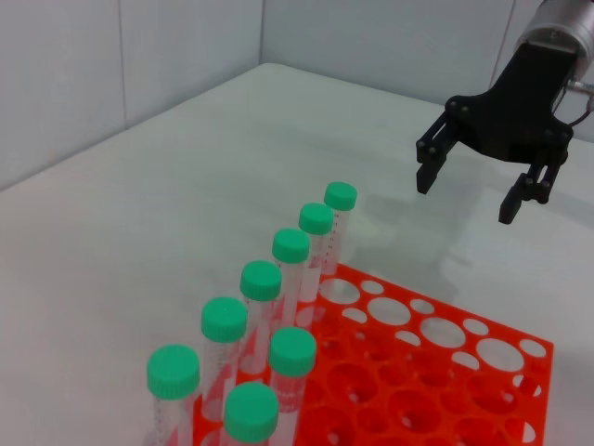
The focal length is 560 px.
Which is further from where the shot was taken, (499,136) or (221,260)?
(221,260)

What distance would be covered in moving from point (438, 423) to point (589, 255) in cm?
35.0

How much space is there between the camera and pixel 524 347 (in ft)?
1.224

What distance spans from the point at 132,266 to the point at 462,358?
0.264 metres

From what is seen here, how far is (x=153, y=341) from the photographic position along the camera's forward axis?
0.398 meters

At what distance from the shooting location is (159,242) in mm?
497

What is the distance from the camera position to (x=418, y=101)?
2.972ft

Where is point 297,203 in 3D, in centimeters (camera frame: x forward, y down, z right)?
(58.3, -2.2, 0.7)

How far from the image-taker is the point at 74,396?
352 mm

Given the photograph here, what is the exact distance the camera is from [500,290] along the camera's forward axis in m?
0.502

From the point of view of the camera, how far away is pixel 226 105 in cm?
78.4

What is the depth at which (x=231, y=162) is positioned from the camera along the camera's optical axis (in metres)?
0.644

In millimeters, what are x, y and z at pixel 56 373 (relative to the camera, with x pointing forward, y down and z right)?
(364, 95, -149)

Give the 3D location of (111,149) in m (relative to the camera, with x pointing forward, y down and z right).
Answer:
(0.629, -0.084, -0.198)

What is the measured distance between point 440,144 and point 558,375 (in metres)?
0.192

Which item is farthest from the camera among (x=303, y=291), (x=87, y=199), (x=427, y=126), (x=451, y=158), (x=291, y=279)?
(x=427, y=126)

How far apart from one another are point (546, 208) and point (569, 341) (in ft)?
0.756

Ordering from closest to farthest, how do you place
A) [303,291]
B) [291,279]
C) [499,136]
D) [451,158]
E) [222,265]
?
[291,279] → [303,291] → [499,136] → [222,265] → [451,158]

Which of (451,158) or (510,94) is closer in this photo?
(510,94)

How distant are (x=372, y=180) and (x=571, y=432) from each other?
344 millimetres

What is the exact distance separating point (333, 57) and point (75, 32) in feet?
1.579

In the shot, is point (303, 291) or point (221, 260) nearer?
point (303, 291)

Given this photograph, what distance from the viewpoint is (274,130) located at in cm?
73.4
